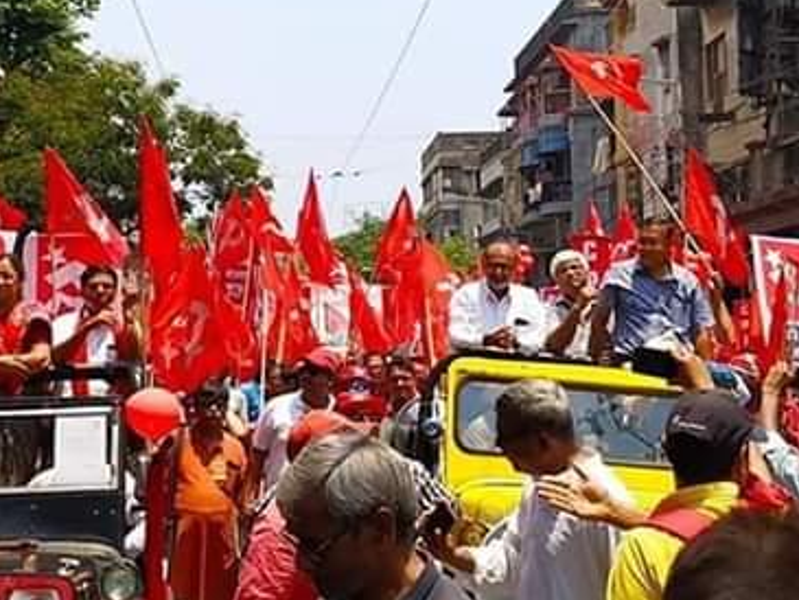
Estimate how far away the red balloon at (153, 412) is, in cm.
680.1
